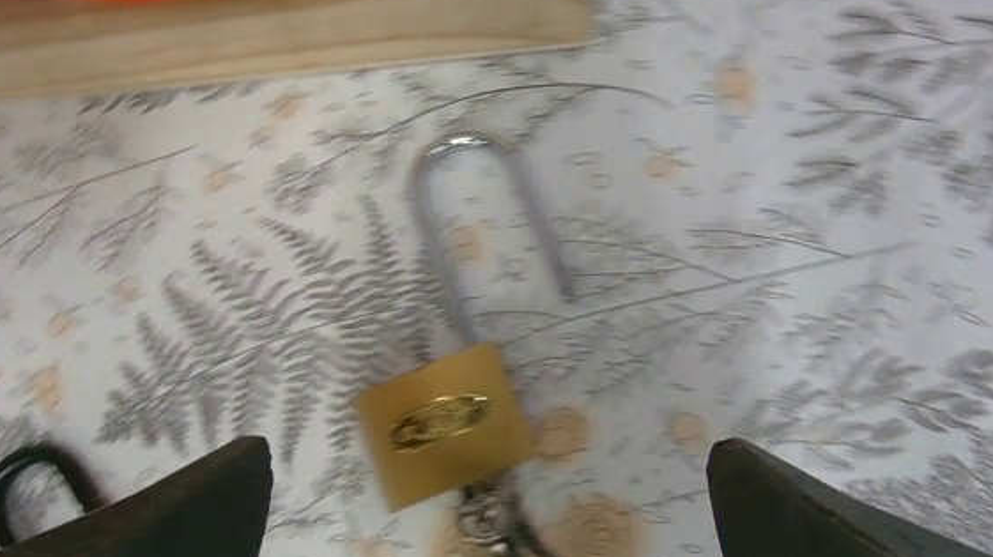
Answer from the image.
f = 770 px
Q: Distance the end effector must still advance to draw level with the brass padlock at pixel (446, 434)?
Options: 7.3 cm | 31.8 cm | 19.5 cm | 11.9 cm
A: 7.3 cm
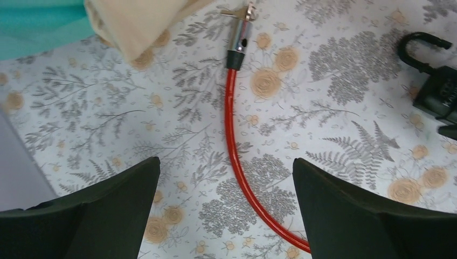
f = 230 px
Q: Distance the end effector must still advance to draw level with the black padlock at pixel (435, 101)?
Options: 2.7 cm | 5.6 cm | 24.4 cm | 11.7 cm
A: 11.7 cm
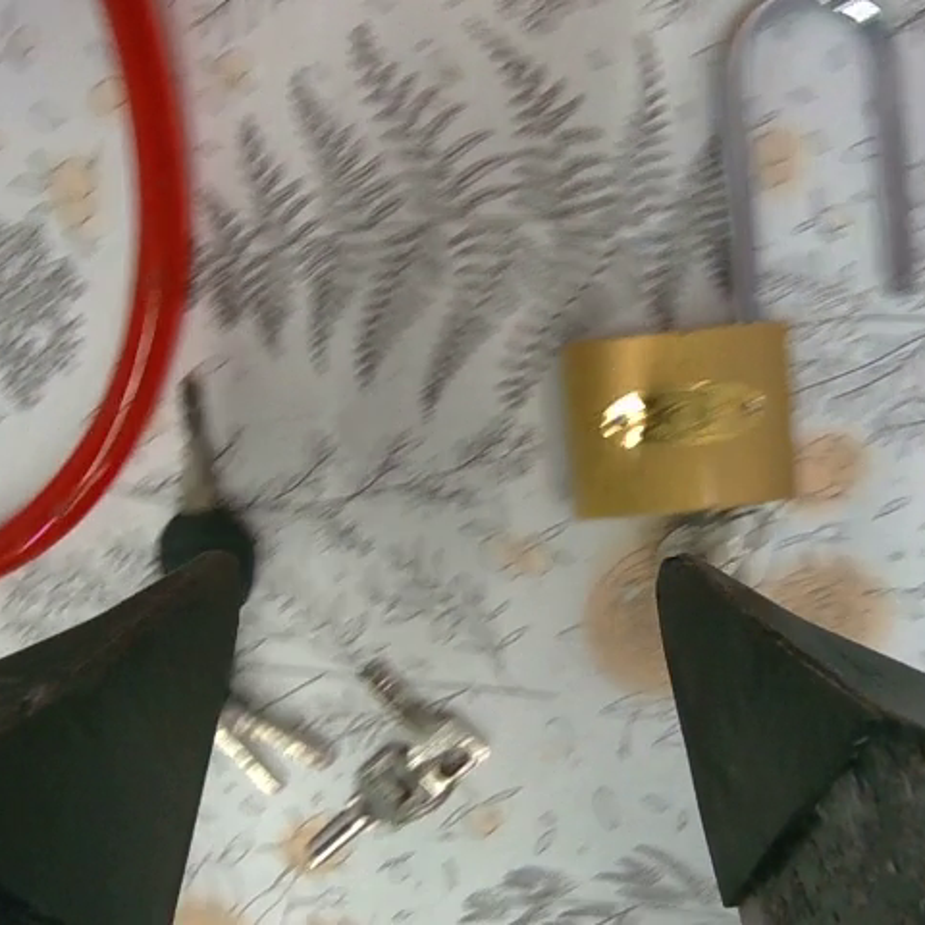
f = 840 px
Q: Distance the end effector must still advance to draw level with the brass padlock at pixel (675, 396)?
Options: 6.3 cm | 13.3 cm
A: 6.3 cm
